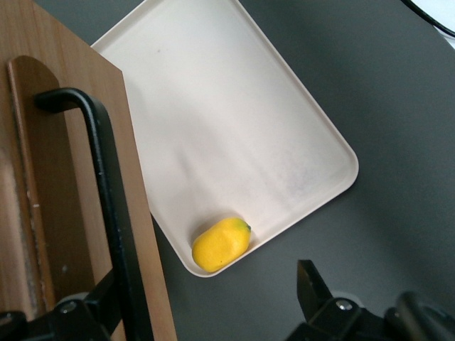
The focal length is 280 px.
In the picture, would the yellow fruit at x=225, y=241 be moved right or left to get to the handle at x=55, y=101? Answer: Left
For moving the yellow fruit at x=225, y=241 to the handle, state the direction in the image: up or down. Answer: Up
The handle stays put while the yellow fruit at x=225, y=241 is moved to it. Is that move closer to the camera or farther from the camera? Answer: Closer
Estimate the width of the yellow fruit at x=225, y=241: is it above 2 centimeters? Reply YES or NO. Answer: YES
